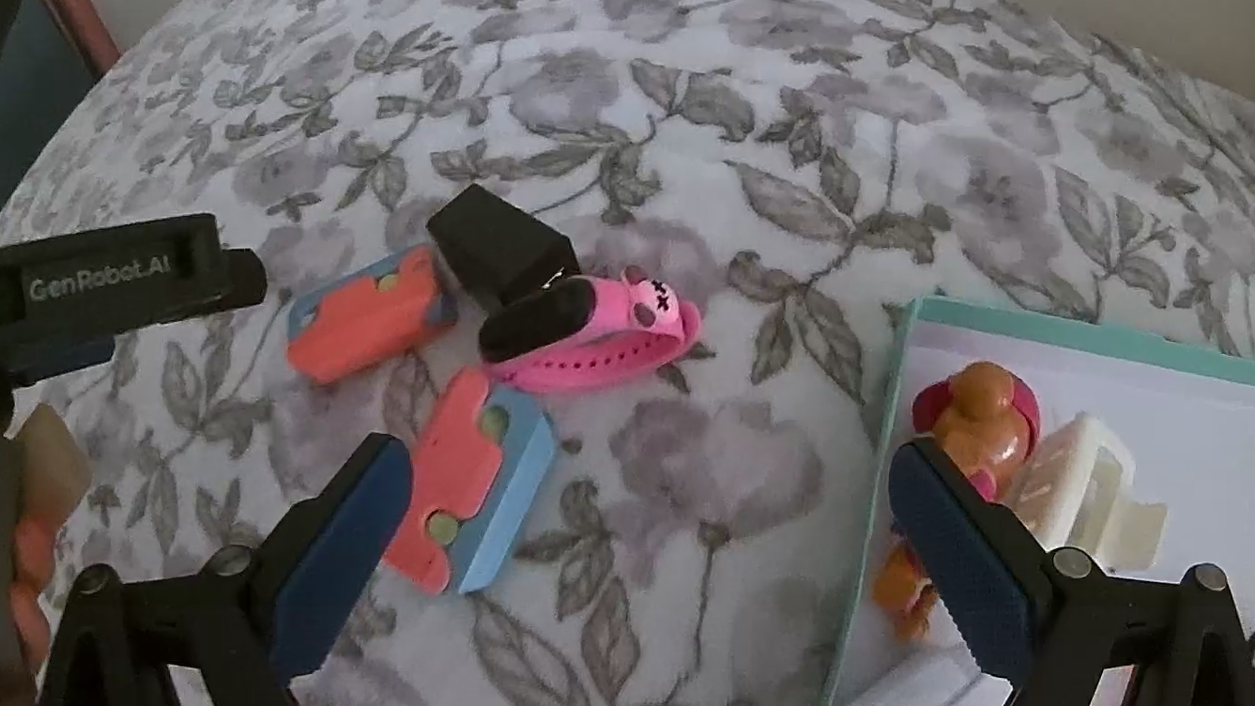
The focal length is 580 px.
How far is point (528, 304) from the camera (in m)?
0.163
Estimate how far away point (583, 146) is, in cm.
25.2
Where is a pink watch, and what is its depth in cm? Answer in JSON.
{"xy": [586, 334], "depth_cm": 15.3}
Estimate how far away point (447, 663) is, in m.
0.143
